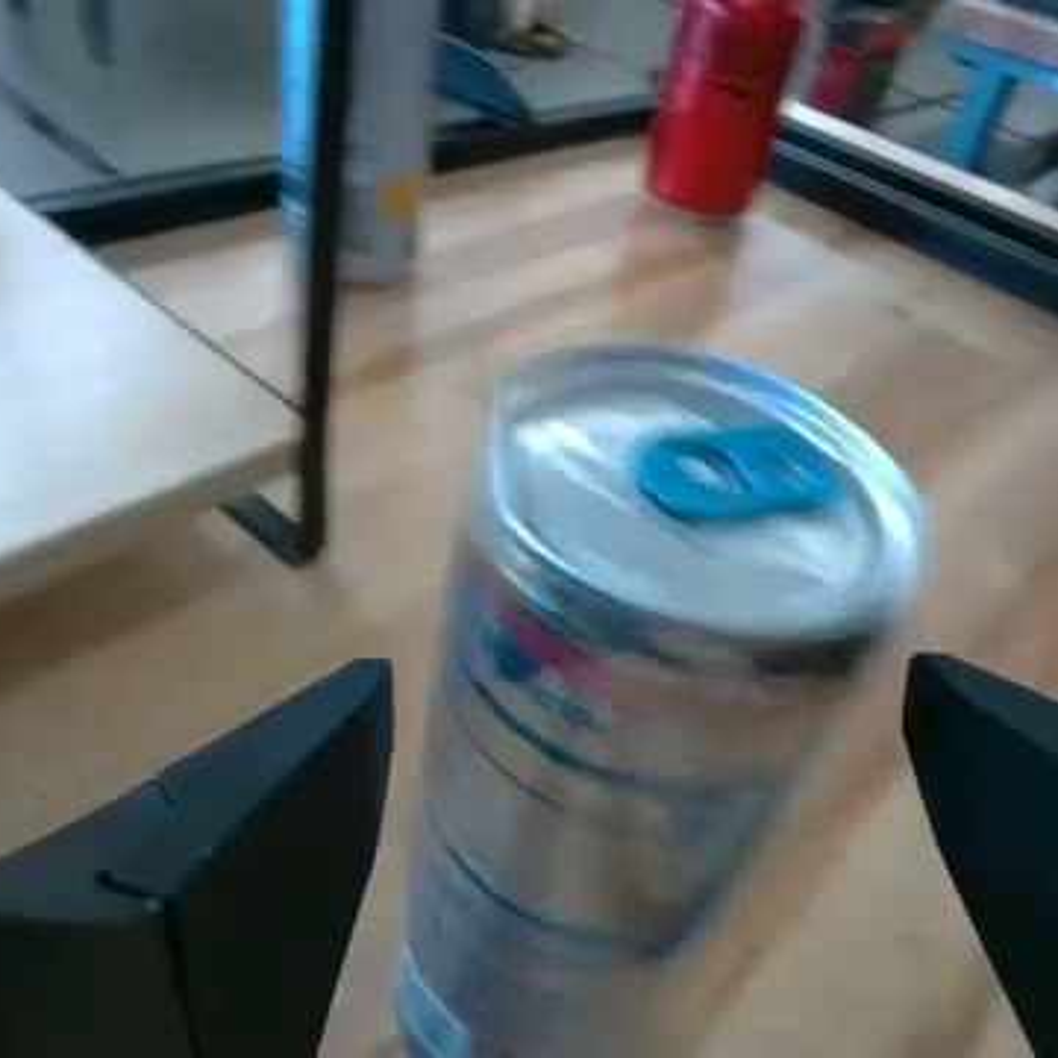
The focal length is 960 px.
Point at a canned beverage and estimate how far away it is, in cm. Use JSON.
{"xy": [692, 559], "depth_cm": 9.4}
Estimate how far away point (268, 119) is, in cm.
286.8
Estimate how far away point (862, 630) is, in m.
0.093
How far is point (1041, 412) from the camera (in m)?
0.429
